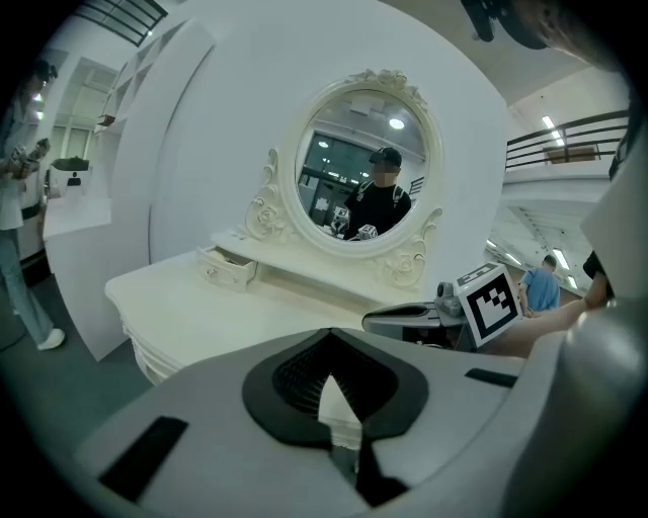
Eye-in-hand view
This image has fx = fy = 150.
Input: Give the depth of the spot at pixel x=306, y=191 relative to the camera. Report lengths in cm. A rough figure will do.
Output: 50 cm
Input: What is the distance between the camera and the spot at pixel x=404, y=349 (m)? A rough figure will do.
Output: 0.07 m
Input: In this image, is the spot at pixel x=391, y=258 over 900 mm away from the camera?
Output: Nope
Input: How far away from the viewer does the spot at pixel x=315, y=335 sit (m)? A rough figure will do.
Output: 0.09 m
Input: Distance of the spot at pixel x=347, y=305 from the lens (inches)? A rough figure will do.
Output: 20 in
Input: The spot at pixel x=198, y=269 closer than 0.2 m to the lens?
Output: Nope
